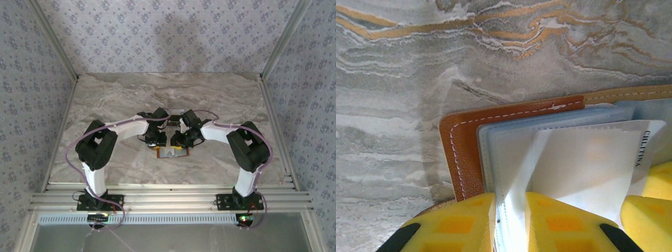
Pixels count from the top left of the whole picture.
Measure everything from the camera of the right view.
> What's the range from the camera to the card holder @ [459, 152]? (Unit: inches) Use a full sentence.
In camera coordinates, the card holder @ [459, 152] has a depth of 3.2 in.
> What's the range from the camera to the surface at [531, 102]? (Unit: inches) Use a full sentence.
In camera coordinates, the surface at [531, 102] has a depth of 3.2 in.
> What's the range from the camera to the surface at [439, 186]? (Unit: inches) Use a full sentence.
In camera coordinates, the surface at [439, 186] has a depth of 3.5 in.
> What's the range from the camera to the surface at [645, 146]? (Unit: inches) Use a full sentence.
In camera coordinates, the surface at [645, 146] has a depth of 3.7 in.
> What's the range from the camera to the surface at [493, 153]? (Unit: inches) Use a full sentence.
In camera coordinates, the surface at [493, 153] has a depth of 3.2 in.
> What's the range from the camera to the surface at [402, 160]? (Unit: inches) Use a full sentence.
In camera coordinates, the surface at [402, 160] has a depth of 3.2 in.
